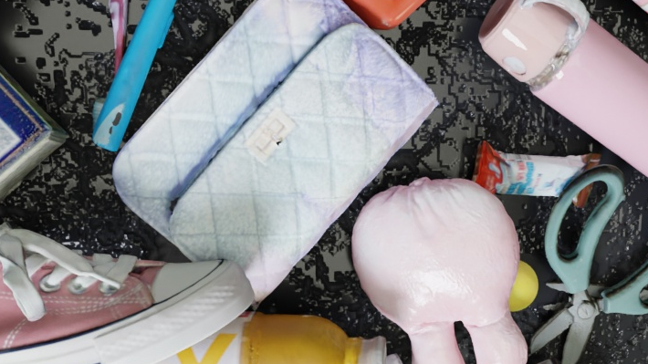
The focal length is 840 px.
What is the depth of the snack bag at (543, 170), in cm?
63.2
